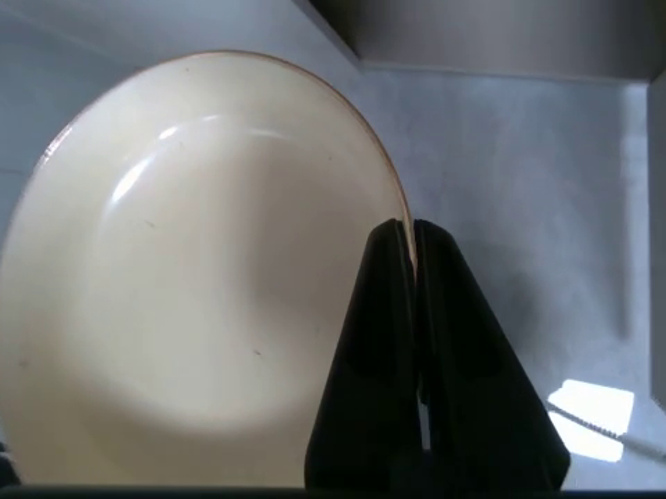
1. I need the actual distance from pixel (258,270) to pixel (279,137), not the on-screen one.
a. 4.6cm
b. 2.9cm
a
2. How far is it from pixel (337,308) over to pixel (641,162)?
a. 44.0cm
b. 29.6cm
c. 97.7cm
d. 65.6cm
d
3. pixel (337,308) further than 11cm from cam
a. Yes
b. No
a
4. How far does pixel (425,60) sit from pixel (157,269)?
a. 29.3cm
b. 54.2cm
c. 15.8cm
b
